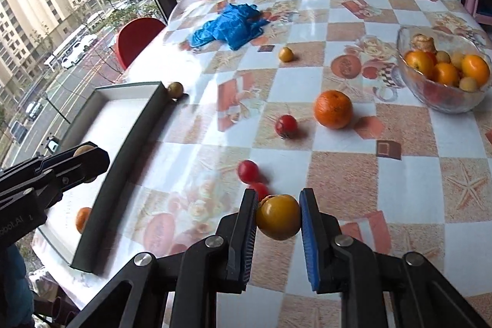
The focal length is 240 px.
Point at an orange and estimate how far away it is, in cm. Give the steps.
Position in the image: (333, 111)
Edge pixels: (313, 109), (352, 109)
Span in pixels = 352 - 313 = 39 px
Physical span ≈ 3.8 cm
Distance = focal length · physical span / span in pixels = 240 · 3.8 / 39 = 23.4 cm
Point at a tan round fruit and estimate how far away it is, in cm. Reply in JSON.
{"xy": [174, 90], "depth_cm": 32.0}
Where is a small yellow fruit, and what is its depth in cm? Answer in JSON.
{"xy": [286, 55], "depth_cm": 31.5}
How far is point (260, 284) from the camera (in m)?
0.162
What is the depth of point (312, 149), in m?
0.228
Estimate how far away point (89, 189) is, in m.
0.260
